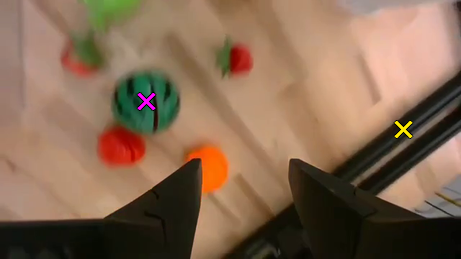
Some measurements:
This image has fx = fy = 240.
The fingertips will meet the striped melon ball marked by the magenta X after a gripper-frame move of 8cm to the left, 1cm up and 10cm forward.
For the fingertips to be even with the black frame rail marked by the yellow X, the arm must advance 22cm.
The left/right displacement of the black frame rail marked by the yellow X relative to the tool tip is 24cm to the right.
